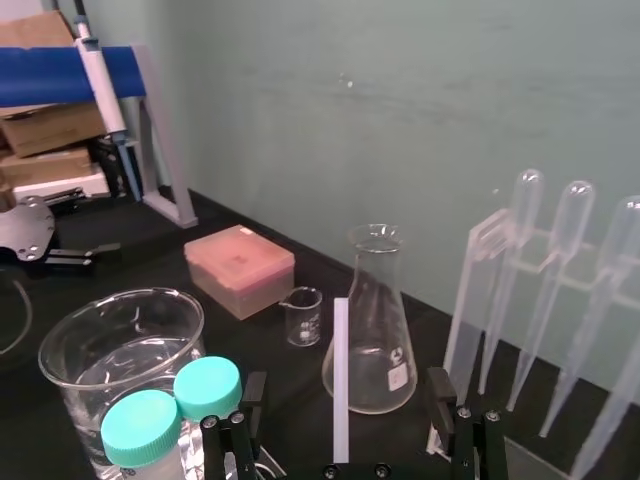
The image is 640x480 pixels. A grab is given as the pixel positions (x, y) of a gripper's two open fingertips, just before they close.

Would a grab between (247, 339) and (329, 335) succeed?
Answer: No

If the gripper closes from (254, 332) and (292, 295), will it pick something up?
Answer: No

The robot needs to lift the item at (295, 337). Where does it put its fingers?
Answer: [[271, 323], [332, 320]]

